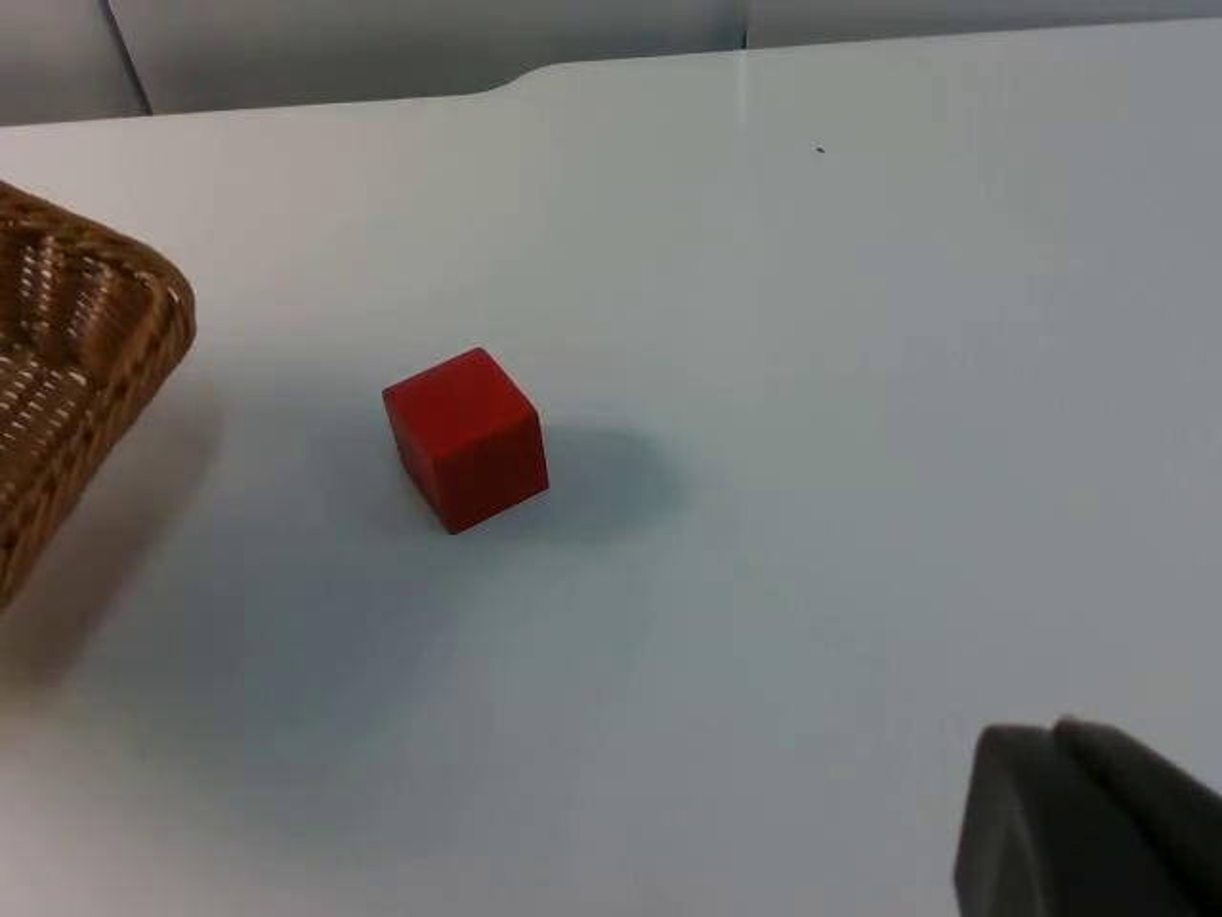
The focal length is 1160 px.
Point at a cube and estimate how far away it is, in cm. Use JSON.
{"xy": [468, 436], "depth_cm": 47.1}
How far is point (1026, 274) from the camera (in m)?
0.592
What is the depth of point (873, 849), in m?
0.399
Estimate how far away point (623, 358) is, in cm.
57.0
